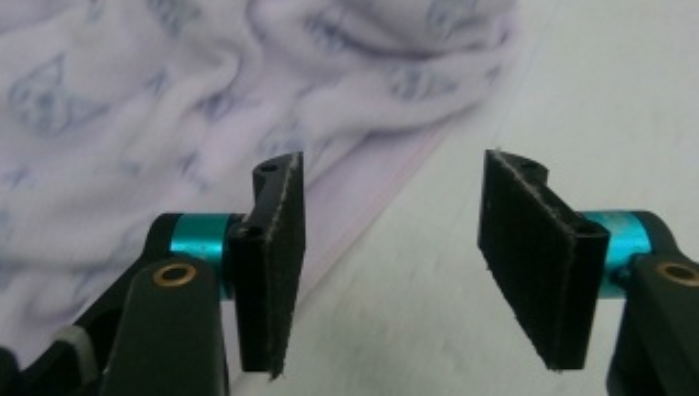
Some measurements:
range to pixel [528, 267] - 82mm
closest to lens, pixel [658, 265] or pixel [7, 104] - pixel [658, 265]
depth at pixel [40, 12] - 158mm
